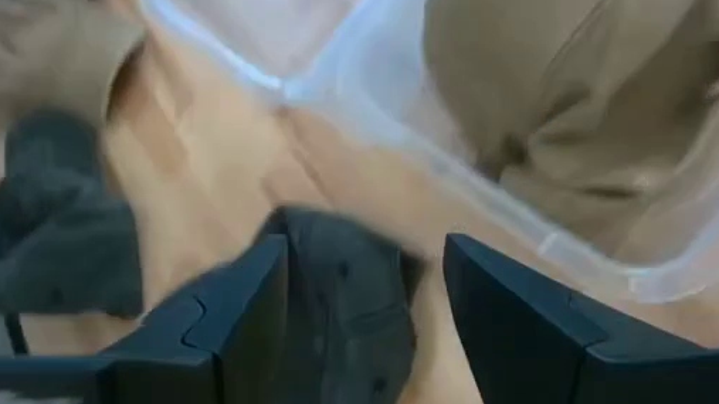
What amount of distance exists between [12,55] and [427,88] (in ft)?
1.57

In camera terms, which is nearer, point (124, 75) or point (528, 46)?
point (528, 46)

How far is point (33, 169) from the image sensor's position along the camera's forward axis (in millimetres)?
449

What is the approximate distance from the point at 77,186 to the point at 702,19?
0.48 meters

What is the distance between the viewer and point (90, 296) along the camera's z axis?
1.351ft

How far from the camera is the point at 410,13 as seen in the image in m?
0.41

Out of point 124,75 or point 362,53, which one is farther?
point 124,75

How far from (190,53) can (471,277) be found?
49.8 centimetres

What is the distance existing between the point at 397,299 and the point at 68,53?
18.63 inches

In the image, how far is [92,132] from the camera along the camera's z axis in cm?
51.2

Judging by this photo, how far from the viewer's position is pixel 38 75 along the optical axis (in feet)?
1.65

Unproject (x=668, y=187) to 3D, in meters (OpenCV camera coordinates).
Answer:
(0.154, -0.007, 0.239)

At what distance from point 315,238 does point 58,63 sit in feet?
1.33

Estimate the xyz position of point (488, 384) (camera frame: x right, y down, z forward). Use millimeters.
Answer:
(24, 34, 88)

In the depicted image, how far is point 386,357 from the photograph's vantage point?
300mm

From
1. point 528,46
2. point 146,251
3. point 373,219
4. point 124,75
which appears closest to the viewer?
point 528,46

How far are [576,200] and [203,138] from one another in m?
0.36

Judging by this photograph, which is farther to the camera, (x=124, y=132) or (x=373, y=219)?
(x=124, y=132)

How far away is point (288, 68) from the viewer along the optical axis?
0.45m

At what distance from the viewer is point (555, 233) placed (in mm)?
190

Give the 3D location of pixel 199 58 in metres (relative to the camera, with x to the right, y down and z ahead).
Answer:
(-0.178, -0.159, 0.495)

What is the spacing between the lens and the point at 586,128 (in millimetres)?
242

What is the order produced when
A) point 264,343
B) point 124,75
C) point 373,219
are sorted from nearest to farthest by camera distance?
point 264,343 < point 373,219 < point 124,75
